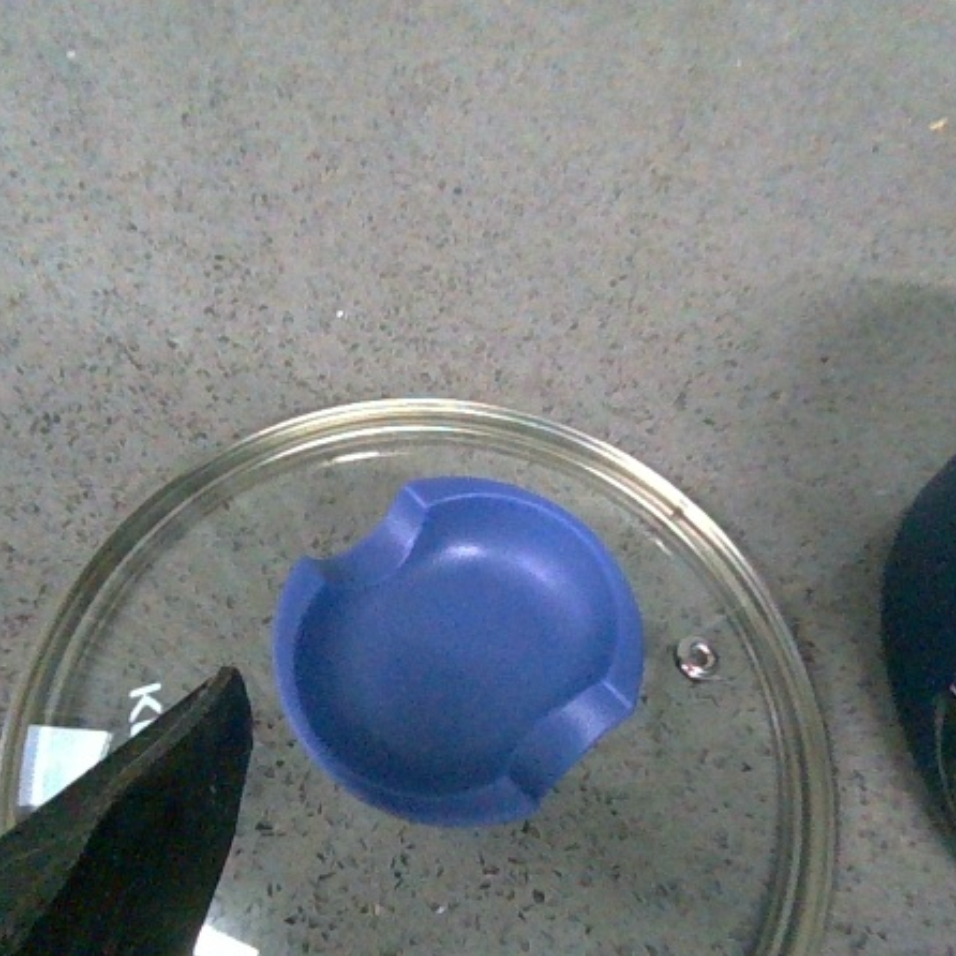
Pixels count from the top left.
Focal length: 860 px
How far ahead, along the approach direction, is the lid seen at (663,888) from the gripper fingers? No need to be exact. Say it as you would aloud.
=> Four centimetres
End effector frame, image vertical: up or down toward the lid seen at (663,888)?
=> Down
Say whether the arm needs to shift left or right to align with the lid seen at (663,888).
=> Right
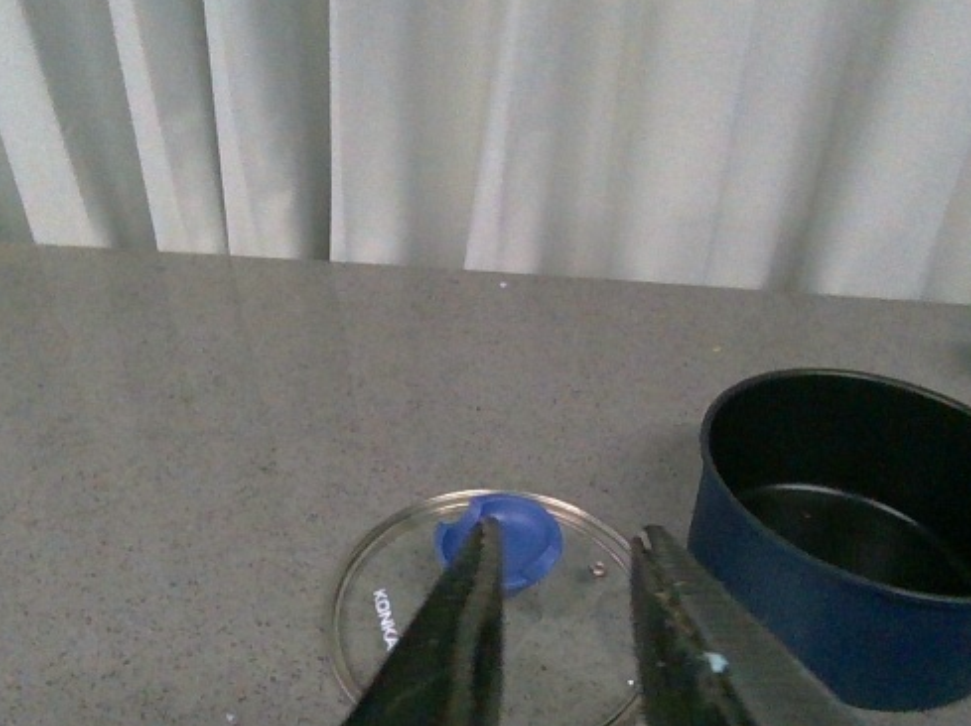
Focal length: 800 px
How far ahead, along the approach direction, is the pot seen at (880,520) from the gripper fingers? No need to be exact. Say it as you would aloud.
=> Twenty-eight centimetres
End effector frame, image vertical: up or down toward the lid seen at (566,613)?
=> Down
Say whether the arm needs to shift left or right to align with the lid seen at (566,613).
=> Right
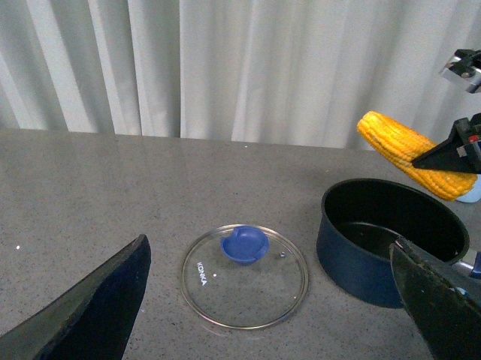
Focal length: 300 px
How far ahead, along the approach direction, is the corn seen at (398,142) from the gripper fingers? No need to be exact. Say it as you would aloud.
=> Twenty-six centimetres
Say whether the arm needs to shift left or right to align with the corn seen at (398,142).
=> Right
